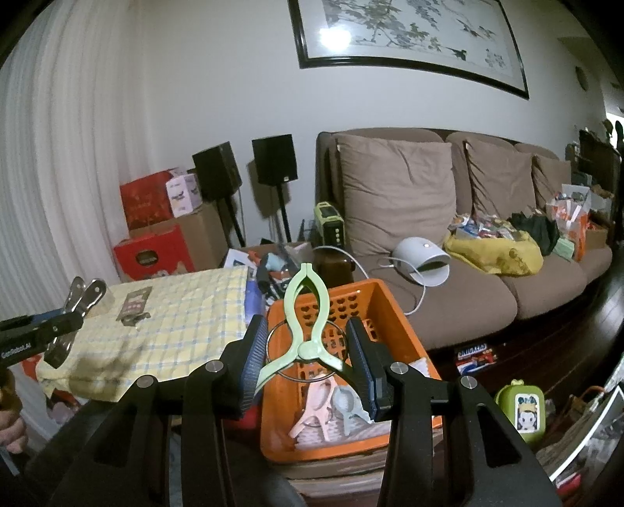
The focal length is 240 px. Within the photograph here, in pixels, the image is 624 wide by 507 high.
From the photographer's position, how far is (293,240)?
1348mm

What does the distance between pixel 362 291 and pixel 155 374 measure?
1.380ft

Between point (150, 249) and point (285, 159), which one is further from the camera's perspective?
point (285, 159)

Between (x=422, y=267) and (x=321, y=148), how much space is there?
0.76 m

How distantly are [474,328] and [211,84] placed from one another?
1.54 m

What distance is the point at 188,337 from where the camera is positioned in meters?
0.36

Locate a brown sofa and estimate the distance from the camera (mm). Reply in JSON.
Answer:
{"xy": [468, 291], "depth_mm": 625}

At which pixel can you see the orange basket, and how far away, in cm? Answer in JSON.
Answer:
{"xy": [390, 308], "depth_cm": 40.7}

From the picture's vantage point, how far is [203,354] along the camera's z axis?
0.33 metres

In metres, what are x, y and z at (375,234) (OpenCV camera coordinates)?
(0.265, -0.090, 0.886)

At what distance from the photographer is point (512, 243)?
2.024ft

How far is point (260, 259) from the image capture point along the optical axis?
932mm

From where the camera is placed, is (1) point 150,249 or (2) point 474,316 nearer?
(2) point 474,316

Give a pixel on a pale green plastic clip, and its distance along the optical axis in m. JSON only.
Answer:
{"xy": [306, 312], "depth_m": 0.497}

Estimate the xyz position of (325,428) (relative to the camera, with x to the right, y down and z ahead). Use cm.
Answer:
(2.7, 23.1, 26.8)

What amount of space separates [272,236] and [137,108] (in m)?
1.08

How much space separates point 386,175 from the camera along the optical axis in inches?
35.18

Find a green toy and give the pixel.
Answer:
(521, 406)

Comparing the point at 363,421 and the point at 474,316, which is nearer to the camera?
the point at 363,421

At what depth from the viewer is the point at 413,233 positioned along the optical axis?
874 millimetres

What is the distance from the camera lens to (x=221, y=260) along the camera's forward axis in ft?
3.41
